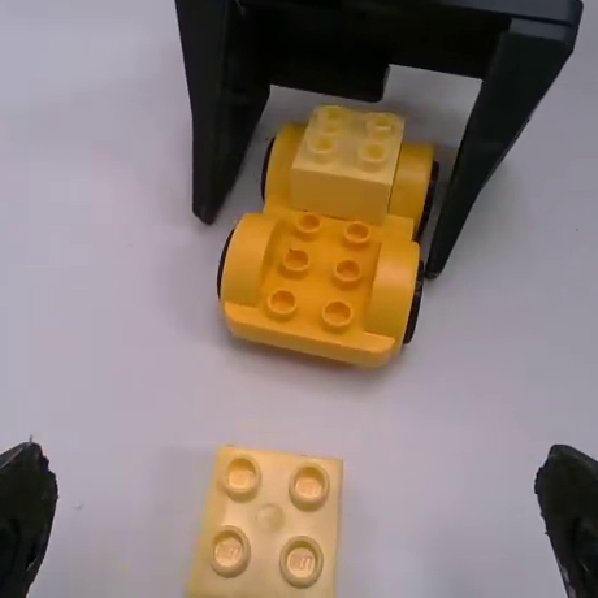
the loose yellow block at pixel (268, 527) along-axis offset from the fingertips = 1 cm
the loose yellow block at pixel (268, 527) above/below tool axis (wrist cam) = 3 cm down
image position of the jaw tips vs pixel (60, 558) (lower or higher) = higher
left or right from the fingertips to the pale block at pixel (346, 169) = right
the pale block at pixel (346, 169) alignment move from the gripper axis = 2 cm right, then 4 cm up
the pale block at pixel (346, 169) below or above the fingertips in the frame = above
